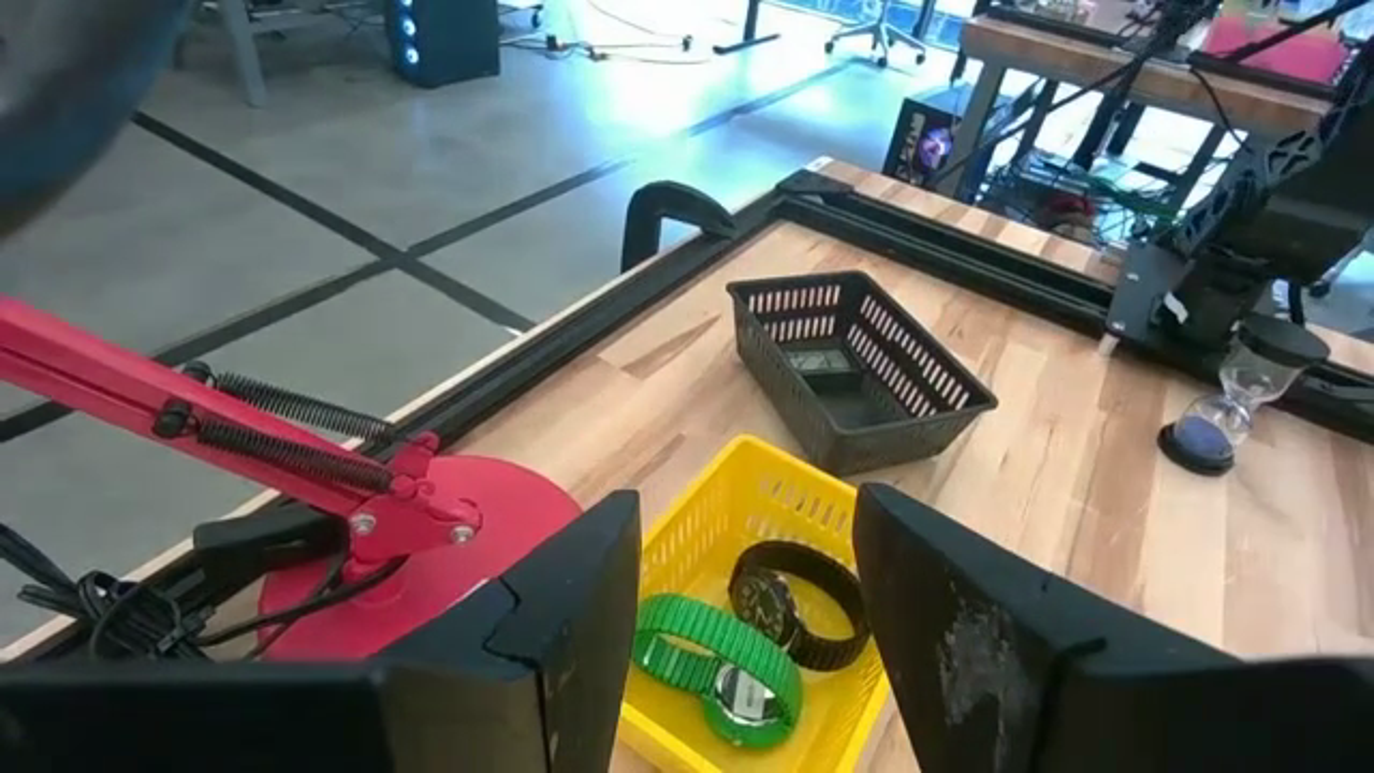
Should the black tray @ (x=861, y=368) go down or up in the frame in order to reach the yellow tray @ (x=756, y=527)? down
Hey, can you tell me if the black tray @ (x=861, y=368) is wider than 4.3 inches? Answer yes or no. yes
